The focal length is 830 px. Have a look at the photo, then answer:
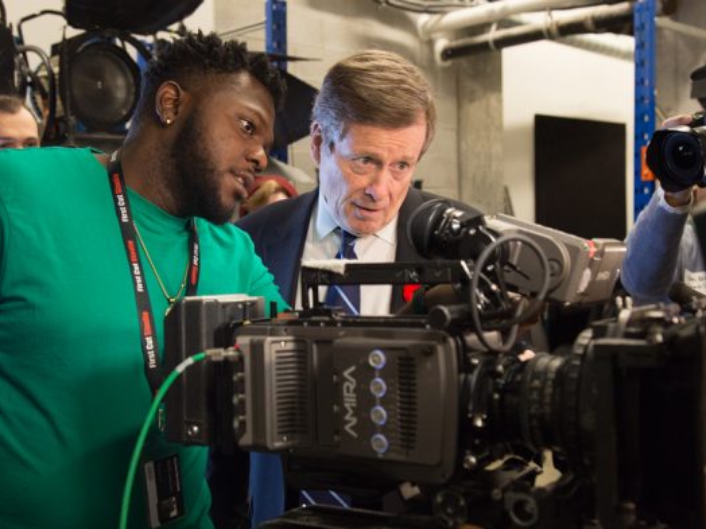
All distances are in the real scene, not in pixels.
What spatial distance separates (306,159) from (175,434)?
3619 millimetres

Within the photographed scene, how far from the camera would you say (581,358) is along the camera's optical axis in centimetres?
90

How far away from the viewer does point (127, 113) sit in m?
2.80

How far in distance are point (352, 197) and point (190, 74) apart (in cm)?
39

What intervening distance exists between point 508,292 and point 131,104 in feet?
6.88

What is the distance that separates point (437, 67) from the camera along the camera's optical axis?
5493 millimetres

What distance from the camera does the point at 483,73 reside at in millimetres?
5580

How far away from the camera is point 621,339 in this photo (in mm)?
834

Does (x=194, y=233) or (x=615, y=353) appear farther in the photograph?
(x=194, y=233)

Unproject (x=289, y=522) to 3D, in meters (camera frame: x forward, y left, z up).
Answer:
(0.97, 0.08, -0.30)

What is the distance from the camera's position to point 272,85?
144 cm

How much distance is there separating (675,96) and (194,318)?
4.64m

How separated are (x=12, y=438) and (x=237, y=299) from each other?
1.22ft

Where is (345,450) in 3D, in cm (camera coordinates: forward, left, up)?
(95, 1, -21)

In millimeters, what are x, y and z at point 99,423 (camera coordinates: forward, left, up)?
(1180, 365, -228)

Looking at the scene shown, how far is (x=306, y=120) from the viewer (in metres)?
3.26

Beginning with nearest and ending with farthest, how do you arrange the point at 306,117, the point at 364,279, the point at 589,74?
the point at 364,279
the point at 306,117
the point at 589,74

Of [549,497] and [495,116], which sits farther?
[495,116]

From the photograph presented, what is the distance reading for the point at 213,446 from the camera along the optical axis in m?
1.06

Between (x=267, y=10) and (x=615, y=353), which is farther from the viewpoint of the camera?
(x=267, y=10)

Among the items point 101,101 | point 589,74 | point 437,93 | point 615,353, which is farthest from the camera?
point 589,74

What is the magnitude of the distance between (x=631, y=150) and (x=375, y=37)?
2.88 metres

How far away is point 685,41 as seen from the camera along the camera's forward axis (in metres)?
4.97
